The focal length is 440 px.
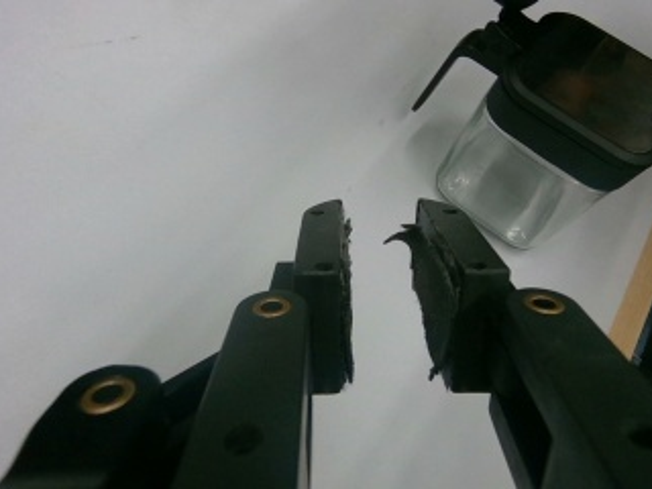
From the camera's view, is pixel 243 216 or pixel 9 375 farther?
pixel 243 216

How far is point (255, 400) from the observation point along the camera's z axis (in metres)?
0.057

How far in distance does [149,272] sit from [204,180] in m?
0.056

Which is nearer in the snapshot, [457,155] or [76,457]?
[76,457]

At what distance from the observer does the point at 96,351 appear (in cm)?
19.0

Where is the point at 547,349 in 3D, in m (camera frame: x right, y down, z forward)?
(0.032, 0.015, 0.063)

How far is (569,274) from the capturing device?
0.820ft

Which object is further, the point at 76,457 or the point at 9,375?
the point at 9,375

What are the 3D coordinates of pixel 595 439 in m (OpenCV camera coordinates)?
(0.030, 0.022, 0.048)

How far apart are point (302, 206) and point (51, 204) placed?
119 millimetres

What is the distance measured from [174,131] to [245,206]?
2.33 inches

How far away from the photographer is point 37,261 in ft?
0.663

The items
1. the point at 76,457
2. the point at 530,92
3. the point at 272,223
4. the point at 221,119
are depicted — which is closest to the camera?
the point at 76,457

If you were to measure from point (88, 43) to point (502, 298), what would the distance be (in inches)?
10.80

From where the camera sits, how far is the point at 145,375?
0.209 ft

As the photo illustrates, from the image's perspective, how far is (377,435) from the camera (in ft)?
0.639

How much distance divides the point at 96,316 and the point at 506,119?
0.197 meters

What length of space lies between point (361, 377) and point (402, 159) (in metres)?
0.130

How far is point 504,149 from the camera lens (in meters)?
0.206

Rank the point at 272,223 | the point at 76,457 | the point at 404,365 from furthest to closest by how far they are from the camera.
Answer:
the point at 272,223 > the point at 404,365 > the point at 76,457

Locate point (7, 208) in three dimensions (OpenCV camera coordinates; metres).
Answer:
(-0.146, -0.016, 0.210)

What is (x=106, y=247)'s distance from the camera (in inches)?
8.27

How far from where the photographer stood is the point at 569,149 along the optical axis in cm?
17.8
